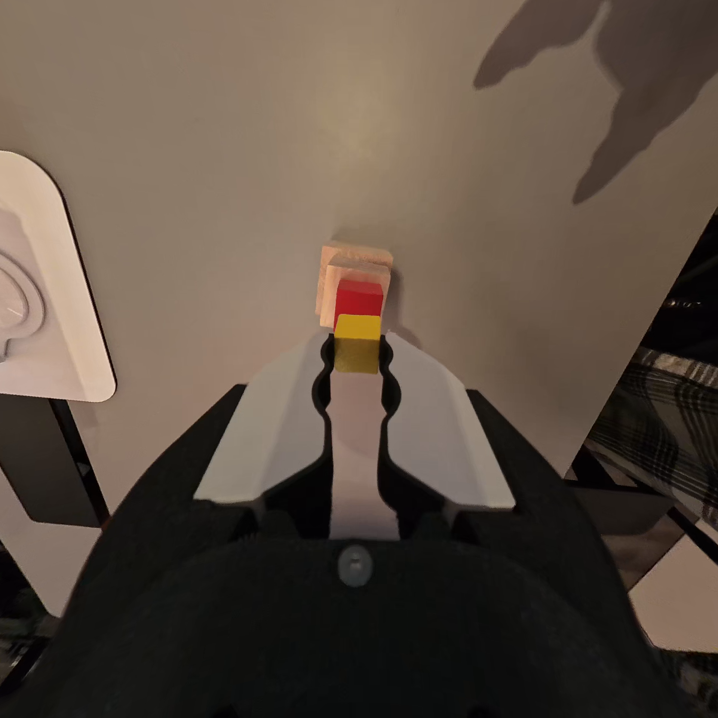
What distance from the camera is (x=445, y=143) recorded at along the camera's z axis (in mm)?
223

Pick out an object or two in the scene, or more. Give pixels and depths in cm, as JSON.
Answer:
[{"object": "red cube", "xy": [359, 301], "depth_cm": 16.1}, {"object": "small yellow cube", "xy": [356, 341], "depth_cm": 12.8}]

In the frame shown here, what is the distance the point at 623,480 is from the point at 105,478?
752 mm

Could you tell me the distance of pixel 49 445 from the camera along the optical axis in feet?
1.180

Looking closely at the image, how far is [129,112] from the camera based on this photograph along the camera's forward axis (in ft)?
0.715

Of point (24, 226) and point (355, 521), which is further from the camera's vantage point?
point (355, 521)

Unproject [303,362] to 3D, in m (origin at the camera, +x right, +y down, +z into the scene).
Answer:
(-0.019, 0.001, 0.105)

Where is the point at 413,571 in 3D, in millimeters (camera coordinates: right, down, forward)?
(9, 35, 49)

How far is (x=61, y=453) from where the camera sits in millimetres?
365

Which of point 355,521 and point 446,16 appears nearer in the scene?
point 446,16

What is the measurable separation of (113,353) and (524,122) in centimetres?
41.2

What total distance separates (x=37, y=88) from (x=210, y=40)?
0.428ft

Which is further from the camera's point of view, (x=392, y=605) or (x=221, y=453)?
(x=221, y=453)

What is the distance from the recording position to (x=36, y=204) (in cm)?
24.2

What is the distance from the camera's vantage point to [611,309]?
27.5 cm

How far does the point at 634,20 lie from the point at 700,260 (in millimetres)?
231

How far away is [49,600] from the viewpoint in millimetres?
516

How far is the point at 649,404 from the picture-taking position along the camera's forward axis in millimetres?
317
